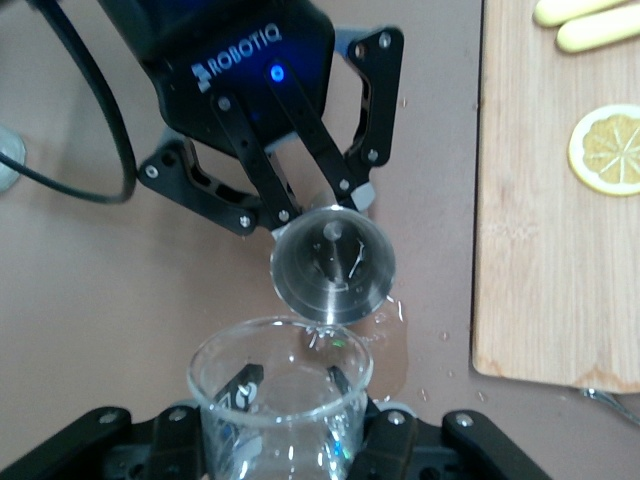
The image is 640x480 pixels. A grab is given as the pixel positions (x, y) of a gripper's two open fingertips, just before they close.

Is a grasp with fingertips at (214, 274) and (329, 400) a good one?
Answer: No

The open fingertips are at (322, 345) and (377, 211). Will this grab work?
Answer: Yes

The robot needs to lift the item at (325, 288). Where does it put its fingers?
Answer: [[302, 341], [380, 205]]

